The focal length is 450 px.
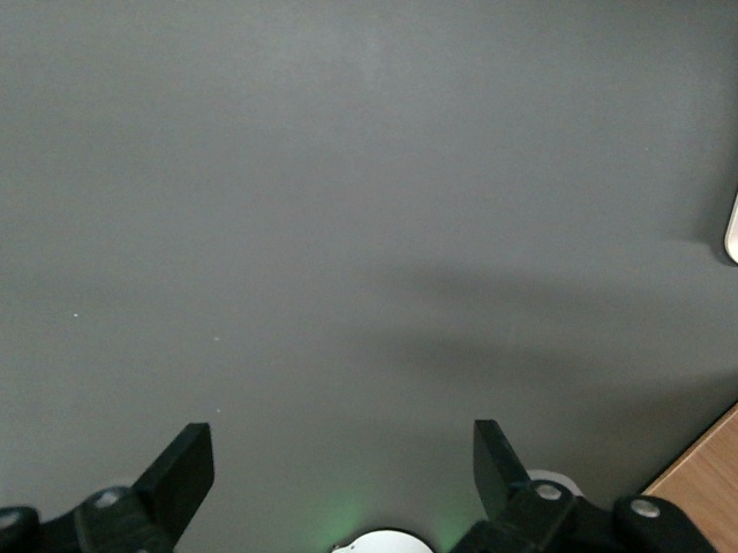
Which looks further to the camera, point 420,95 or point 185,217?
point 185,217

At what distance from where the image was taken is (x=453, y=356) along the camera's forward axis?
0.574m

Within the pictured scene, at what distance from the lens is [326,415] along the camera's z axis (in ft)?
2.034

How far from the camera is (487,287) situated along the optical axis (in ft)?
1.779

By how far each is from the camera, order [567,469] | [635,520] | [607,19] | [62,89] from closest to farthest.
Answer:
1. [635,520]
2. [607,19]
3. [62,89]
4. [567,469]

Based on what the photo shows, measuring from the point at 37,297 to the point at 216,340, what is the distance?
257 millimetres

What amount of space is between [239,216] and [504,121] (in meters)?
0.327

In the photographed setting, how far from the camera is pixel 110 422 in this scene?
663 millimetres

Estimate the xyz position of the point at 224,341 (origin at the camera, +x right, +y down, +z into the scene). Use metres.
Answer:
(-0.200, 0.080, 0.602)

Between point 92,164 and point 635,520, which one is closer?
point 635,520

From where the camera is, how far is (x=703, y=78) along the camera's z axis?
0.454 metres

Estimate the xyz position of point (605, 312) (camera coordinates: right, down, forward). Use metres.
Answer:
(0.281, 0.036, 0.536)

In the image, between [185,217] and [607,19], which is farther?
[185,217]

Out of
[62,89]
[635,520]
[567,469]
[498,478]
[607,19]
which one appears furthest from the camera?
[567,469]

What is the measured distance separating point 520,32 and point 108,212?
0.526 m

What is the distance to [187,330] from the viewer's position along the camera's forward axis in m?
0.603

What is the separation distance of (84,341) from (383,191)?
47.0 cm

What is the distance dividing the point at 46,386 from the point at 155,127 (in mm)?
425

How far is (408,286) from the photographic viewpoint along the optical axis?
0.552 meters

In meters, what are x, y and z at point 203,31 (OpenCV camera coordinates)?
(-0.186, -0.277, 0.490)

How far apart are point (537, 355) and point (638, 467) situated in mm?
216

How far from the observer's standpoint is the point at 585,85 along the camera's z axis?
18.37 inches

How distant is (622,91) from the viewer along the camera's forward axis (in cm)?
46.5
